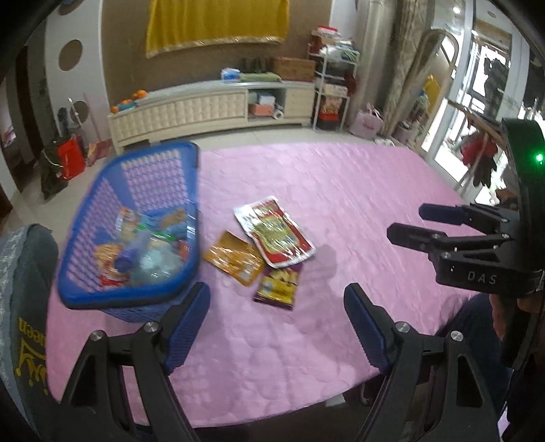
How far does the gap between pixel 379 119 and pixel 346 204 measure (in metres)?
1.541

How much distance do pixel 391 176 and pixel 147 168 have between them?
0.560 m

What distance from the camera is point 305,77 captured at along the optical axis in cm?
128.9

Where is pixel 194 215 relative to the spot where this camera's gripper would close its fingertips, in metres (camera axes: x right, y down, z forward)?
(-0.072, -0.047, 0.046)

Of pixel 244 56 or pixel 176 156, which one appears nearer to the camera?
pixel 176 156

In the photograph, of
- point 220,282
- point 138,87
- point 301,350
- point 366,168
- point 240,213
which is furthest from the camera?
point 138,87

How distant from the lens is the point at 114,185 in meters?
0.249

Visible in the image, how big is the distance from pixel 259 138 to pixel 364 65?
1089 millimetres

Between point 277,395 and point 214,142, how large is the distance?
1434 mm

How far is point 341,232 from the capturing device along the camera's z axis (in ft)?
1.140

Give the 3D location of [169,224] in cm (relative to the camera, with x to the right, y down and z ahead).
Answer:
(-16.0, -0.6, 28.6)

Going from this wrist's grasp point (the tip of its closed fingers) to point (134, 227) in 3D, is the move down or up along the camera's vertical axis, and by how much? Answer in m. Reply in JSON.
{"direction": "up", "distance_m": 0.036}

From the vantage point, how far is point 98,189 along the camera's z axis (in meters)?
0.207

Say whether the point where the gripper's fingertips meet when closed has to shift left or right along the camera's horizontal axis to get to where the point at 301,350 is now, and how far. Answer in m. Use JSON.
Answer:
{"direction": "right", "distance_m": 0.031}

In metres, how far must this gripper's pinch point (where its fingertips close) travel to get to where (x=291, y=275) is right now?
0.149

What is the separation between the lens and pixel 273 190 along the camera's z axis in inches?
15.80

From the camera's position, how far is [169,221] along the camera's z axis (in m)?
0.291

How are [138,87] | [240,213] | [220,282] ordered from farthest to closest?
[138,87]
[240,213]
[220,282]

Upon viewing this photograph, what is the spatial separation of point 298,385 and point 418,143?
2012mm

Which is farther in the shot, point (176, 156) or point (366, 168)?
point (366, 168)

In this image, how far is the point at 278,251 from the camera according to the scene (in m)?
0.301

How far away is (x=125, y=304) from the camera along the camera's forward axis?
116mm

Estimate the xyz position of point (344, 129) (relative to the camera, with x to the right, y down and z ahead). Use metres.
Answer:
(0.605, -0.879, 1.633)

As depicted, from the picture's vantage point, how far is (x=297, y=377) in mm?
193

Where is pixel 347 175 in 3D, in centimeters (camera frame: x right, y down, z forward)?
(17.1, -12.7, 46.6)

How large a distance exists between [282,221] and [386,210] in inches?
9.20

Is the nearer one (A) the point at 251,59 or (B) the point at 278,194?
(B) the point at 278,194
